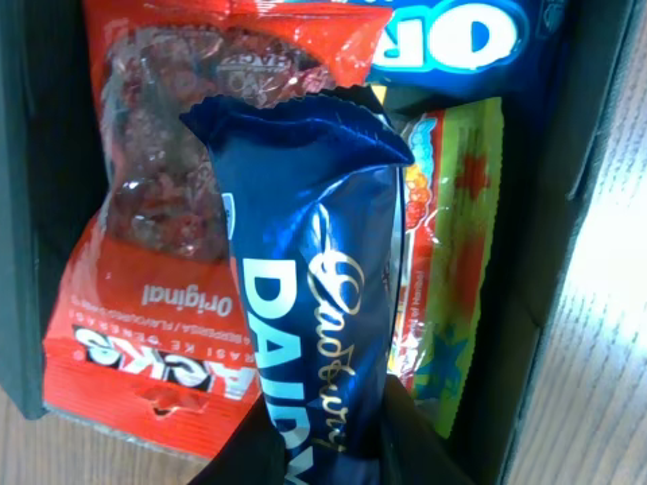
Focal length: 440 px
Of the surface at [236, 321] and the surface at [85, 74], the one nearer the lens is the surface at [236, 321].
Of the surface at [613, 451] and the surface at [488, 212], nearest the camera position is the surface at [488, 212].
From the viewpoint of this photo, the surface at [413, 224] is 18 cm away.
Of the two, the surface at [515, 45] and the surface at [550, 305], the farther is the surface at [515, 45].
